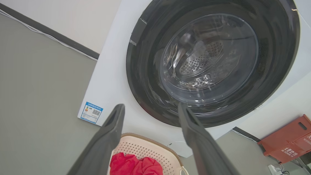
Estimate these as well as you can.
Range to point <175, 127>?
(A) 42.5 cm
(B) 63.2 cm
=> B
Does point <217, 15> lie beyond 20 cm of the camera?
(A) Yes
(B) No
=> A
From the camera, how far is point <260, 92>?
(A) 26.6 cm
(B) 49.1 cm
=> B
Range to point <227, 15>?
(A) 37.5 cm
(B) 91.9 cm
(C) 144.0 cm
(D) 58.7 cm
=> A
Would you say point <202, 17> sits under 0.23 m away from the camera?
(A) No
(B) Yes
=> A
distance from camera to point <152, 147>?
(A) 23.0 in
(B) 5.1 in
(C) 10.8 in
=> A
